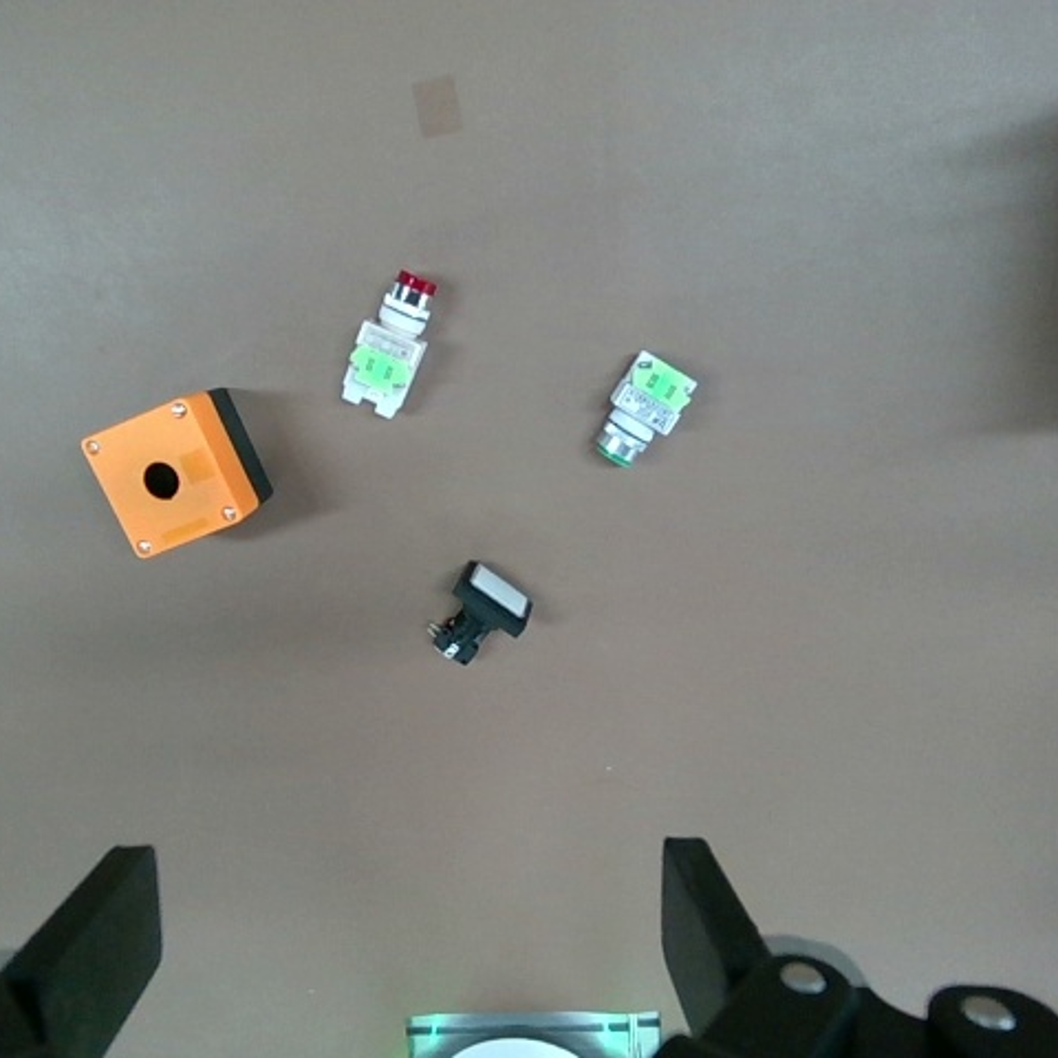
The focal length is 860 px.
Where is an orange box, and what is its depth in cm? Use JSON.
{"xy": [181, 474], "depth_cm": 48.5}
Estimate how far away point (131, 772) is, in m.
0.620
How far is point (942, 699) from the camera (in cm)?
55.8
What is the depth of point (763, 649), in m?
0.558
